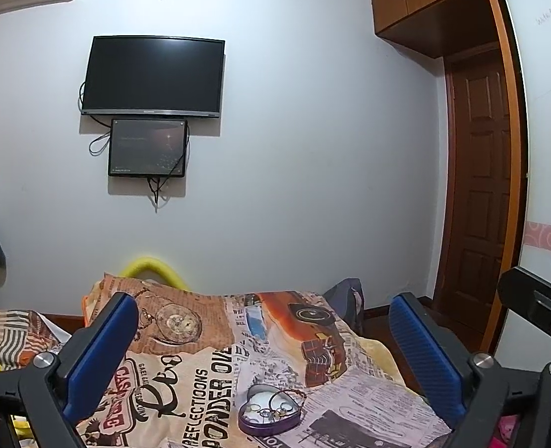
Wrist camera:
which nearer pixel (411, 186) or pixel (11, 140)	Pixel (11, 140)
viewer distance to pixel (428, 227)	2.18m
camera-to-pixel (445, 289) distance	2.09m
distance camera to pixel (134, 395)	0.43m
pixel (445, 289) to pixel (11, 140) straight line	3.08m
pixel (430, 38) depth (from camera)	1.67m
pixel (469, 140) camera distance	1.83m
